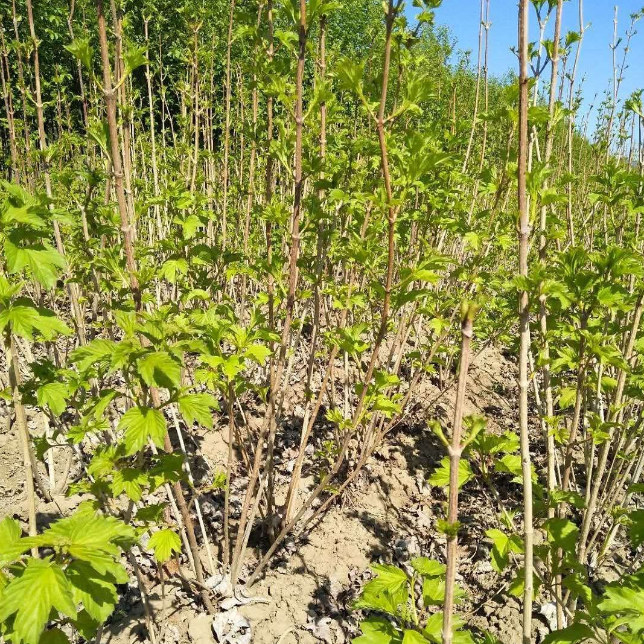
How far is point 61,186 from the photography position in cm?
593

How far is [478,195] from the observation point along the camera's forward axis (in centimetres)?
530

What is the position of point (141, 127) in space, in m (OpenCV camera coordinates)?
(-2.84, -3.06, 7.58)

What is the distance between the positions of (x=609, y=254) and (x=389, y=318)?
2.90 ft

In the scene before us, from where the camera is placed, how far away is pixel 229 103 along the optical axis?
382cm

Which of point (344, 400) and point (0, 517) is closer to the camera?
point (0, 517)

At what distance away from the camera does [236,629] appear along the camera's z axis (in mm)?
2275

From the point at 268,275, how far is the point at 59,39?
11611mm

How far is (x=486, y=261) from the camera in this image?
3441 millimetres

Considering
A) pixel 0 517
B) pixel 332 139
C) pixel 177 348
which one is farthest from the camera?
pixel 332 139

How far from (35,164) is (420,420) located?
14.1 feet

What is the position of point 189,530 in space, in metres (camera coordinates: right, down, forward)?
(-0.56, 0.89, 2.05)

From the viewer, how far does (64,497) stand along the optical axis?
289 centimetres

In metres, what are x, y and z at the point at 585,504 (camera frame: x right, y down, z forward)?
(1.05, 0.72, 1.92)

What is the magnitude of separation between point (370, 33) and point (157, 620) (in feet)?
12.7

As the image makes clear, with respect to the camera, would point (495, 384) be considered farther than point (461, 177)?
Yes

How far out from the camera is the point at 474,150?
937cm

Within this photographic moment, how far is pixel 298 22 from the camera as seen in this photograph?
6.05ft

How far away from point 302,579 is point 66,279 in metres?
2.09

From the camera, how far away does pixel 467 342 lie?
101cm

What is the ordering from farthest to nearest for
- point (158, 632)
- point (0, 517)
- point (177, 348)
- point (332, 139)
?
point (332, 139) → point (0, 517) → point (158, 632) → point (177, 348)

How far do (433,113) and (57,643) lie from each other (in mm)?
9149

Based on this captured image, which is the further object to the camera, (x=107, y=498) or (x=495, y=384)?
(x=495, y=384)
